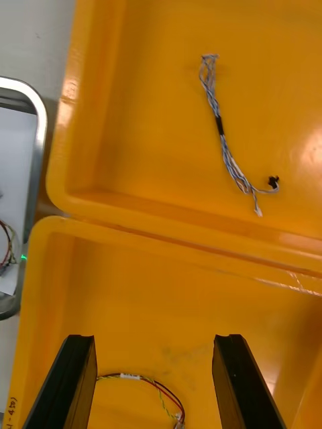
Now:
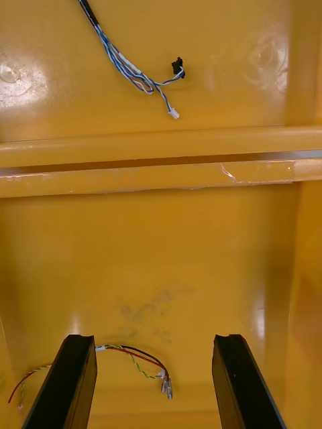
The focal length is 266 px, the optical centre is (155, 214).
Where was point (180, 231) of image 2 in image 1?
[233, 301]
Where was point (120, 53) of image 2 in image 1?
[232, 158]
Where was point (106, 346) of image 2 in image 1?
[141, 377]
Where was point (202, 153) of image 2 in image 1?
[285, 263]
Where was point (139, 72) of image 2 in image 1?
[242, 175]
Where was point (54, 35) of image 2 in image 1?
[187, 131]
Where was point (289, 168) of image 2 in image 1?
out of view
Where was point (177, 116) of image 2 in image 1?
[260, 215]
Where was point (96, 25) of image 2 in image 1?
[222, 135]
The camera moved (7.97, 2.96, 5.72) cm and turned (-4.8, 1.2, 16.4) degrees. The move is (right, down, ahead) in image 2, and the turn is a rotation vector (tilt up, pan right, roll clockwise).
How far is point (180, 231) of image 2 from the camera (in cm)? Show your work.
In image 1: (233, 301)
Lens distortion: small
With the camera's turn undone = (233, 301) rotated by (4.8, -1.2, -16.4) degrees = (243, 253)
Shift in x = 243 - 180 = 63 px
Pixels from centre = 243 - 155 = 88 px
Depth = (focal length * move right - pixels from centre * move ahead) / shift = (266 * 7.97 - 88 * 5.72) / 63 = (2120.02 - 503.36) / 63 = 1616.66 / 63 = 25.7 cm
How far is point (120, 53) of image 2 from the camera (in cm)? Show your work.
In image 1: (232, 158)
Lens distortion: small
With the camera's turn undone = (232, 158) rotated by (4.8, -1.2, -16.4) degrees = (205, 116)
Shift in x = 205 - 120 = 85 px
Pixels from centre = 205 - 155 = 50 px
Depth = (focal length * move right - pixels from centre * move ahead) / shift = (266 * 7.97 - 50 * 5.72) / 85 = (2120.02 - 286) / 85 = 1834.02 / 85 = 21.6 cm
